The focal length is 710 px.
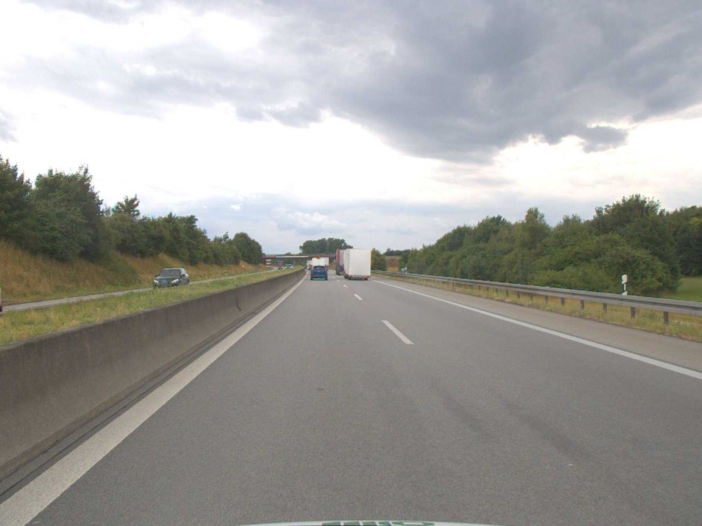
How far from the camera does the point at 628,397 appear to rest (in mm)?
8315

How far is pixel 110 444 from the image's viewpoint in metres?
5.89

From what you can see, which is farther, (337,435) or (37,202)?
(37,202)

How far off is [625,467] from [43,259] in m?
57.2

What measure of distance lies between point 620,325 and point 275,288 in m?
19.9

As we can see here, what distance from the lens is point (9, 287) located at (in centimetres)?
1722

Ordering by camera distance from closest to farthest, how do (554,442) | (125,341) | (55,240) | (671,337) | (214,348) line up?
(554,442), (125,341), (214,348), (671,337), (55,240)

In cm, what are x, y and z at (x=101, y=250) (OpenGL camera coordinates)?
(-2390, 114, -6747)

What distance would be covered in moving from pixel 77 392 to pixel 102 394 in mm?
484

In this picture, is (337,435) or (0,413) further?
(337,435)

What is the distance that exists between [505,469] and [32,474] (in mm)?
3452

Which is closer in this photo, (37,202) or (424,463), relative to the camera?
(424,463)

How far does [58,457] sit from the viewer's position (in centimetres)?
557

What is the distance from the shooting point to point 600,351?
12.7m

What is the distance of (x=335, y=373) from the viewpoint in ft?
32.4

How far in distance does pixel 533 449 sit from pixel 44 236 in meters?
56.9

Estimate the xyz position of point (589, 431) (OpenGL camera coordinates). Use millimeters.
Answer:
(2185, -1472, -6532)

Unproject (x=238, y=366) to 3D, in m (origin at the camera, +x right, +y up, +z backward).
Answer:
(-1.66, -1.46, -10.47)

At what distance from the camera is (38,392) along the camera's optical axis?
6.01 metres

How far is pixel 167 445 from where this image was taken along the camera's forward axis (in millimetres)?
5899

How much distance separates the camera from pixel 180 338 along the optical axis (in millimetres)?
11609

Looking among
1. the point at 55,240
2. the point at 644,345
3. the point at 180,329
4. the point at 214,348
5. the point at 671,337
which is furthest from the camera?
the point at 55,240

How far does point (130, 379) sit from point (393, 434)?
11.6 feet
